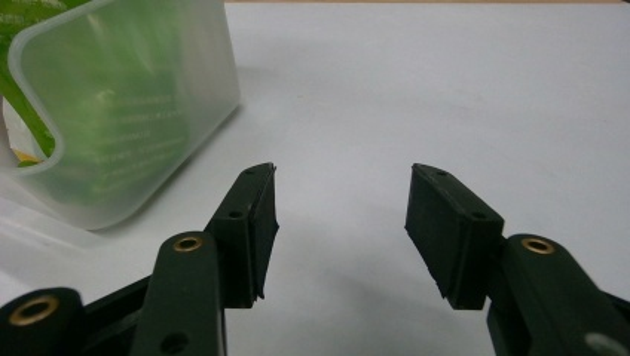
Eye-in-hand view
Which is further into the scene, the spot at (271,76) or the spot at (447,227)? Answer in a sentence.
It's the spot at (271,76).
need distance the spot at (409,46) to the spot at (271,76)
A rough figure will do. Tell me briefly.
~11 cm
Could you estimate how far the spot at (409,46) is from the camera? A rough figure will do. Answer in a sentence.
The spot at (409,46) sits about 26 cm away.
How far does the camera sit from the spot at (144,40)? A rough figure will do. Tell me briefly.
14 cm.
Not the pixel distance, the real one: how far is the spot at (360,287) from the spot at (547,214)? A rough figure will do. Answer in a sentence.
It comes to 9 cm.
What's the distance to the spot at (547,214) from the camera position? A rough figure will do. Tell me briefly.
14 cm or so.
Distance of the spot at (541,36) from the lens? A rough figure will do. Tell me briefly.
Depth: 25 cm.
